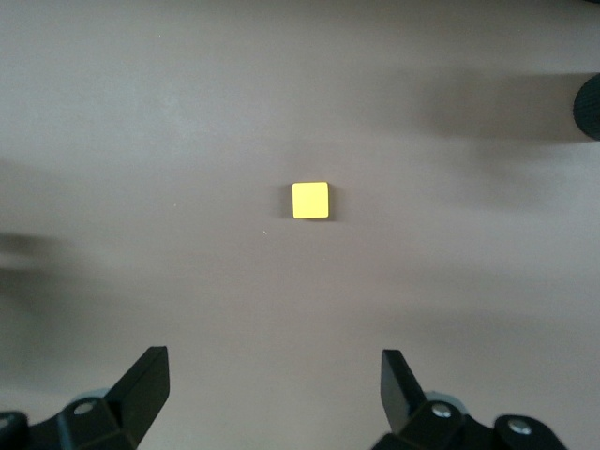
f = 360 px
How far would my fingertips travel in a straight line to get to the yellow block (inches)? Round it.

~14 inches

